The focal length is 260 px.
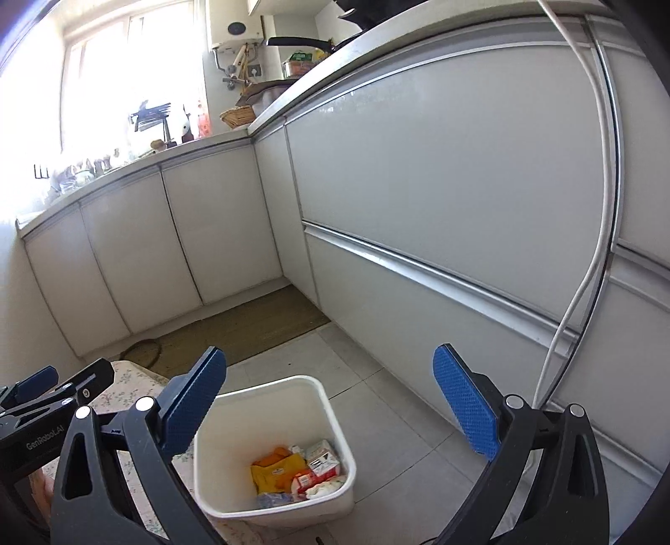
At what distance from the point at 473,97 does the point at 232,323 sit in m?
1.110

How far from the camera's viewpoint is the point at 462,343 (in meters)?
0.353

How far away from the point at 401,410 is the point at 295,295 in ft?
2.449

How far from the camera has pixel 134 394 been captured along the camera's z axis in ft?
1.285

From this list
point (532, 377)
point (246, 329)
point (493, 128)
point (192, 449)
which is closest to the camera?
point (493, 128)

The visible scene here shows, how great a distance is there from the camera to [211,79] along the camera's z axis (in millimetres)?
1127

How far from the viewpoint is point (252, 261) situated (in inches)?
44.27

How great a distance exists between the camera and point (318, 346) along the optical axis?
0.863m

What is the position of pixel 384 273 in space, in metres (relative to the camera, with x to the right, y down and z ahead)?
(0.104, -0.007, 0.487)

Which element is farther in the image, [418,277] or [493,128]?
[418,277]

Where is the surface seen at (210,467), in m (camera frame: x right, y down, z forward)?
(-0.186, 0.296, 0.290)

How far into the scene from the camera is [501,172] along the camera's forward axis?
0.217m

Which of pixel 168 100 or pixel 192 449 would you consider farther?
pixel 168 100

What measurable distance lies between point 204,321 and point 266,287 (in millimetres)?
345

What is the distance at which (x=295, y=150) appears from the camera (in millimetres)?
641

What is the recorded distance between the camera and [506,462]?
1.52 inches

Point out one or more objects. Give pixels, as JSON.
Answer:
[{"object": "window", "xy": [105, 76]}]

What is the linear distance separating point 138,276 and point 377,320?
0.969m
